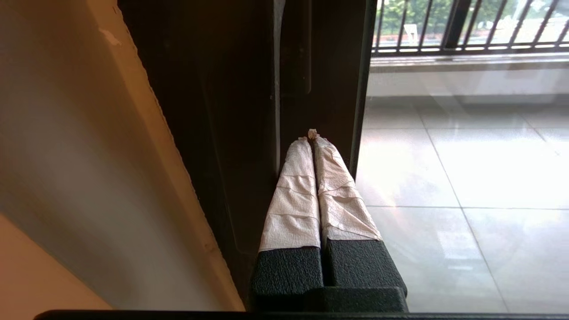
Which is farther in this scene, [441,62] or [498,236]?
[441,62]

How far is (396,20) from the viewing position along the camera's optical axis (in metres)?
1.639

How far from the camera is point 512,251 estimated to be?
111.3 centimetres

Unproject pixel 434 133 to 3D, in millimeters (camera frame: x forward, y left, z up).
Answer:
(1630, -855, 172)

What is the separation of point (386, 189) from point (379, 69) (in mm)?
755

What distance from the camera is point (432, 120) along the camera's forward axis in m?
1.715

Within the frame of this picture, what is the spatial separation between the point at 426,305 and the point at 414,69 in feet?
4.119

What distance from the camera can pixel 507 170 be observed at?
1.403 metres

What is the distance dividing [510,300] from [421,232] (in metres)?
0.354

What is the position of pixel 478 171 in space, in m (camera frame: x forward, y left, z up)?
(1.413, -0.960, -0.038)

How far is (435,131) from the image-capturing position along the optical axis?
5.385 ft

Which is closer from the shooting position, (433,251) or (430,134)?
(433,251)

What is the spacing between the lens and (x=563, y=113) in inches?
64.91

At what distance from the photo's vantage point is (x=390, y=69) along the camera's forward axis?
1683 mm

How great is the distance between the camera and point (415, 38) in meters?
1.676

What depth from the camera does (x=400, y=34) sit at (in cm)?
168.2

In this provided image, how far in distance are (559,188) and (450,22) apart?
1.013m

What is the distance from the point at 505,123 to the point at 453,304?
1.182 m

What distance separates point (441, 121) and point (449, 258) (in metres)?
0.918

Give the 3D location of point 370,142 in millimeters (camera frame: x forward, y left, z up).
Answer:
(1626, -486, 123)
